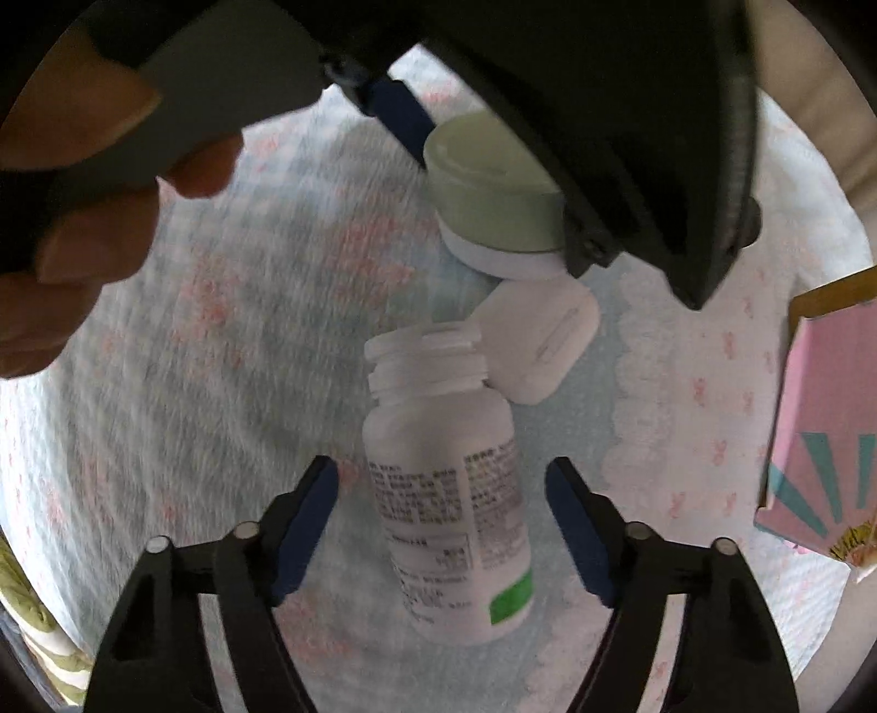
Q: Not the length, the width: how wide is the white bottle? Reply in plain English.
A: About 4.6 centimeters, judging by the image.
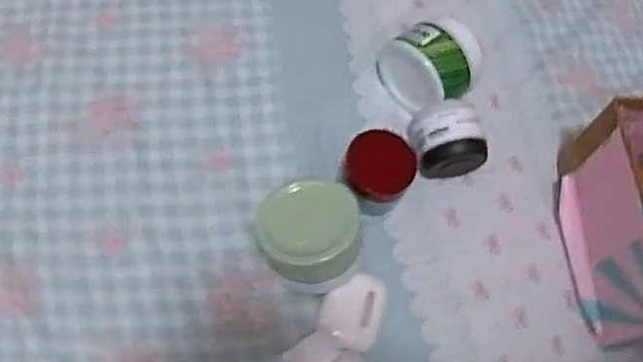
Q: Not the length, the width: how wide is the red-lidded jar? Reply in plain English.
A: About 5.1 centimeters, judging by the image.
